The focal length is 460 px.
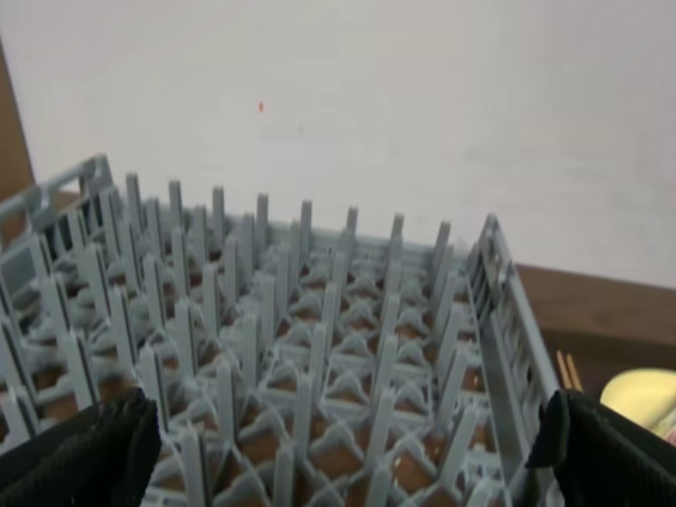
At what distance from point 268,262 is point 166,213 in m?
0.159

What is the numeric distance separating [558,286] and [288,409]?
41.9 cm

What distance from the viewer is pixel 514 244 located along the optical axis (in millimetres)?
631

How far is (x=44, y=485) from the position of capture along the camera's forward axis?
0.063 metres

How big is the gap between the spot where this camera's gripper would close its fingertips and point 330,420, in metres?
0.283

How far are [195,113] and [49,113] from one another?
8.46 inches

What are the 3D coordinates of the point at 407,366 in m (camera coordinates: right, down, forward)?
(0.064, 0.103, 0.415)

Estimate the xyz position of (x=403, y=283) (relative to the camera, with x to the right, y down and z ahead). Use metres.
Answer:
(0.077, 0.035, 0.534)

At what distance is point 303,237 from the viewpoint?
57.9 cm

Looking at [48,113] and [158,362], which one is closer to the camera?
[158,362]

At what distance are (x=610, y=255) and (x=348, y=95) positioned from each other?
0.415 meters

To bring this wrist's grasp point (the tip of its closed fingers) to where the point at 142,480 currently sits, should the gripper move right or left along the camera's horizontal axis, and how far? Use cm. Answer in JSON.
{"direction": "left", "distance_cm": 3.9}

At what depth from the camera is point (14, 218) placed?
0.454m

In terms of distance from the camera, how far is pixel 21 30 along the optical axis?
58.6 centimetres

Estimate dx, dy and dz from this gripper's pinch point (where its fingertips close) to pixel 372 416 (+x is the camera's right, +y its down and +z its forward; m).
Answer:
(0.027, 0.095, 0.266)

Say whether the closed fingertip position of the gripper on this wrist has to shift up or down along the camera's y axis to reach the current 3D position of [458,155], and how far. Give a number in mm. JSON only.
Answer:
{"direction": "up", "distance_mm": 160}

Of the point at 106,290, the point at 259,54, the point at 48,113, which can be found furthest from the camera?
the point at 48,113

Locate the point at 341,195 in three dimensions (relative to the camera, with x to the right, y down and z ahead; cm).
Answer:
(0.5, -8.0, 63.1)

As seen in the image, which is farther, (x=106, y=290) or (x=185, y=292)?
(x=185, y=292)

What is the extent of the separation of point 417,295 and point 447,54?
0.283 meters

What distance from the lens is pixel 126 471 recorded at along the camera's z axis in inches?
3.35

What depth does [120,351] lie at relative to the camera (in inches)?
14.92

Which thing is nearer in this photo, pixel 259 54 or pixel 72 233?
pixel 72 233

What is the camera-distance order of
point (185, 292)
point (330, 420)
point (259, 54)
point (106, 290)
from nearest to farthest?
point (330, 420), point (106, 290), point (185, 292), point (259, 54)

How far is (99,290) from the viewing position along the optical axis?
0.423 metres

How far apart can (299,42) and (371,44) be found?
3.40 inches

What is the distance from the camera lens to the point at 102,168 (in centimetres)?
56.9
